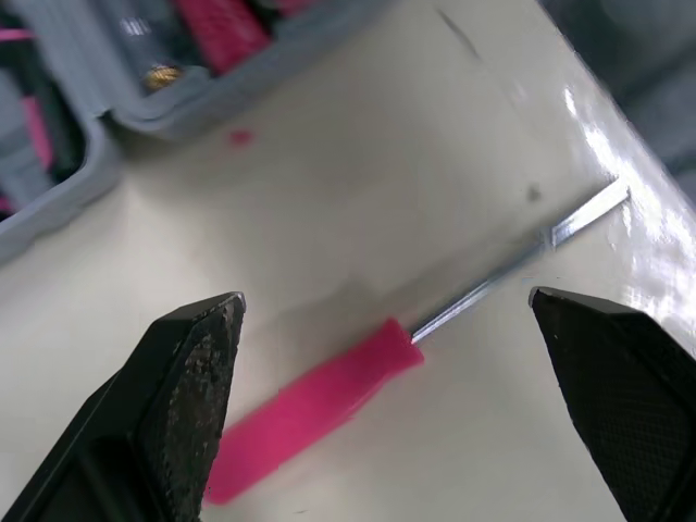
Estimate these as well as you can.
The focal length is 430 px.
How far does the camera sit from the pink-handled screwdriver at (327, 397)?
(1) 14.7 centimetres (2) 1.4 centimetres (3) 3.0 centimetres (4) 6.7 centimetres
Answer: 1
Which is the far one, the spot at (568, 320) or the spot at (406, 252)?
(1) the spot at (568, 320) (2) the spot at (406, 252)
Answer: 2
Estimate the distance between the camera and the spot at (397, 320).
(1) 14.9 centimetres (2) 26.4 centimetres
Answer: 1
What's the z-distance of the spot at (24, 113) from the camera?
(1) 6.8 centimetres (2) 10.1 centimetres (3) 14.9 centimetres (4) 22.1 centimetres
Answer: 3
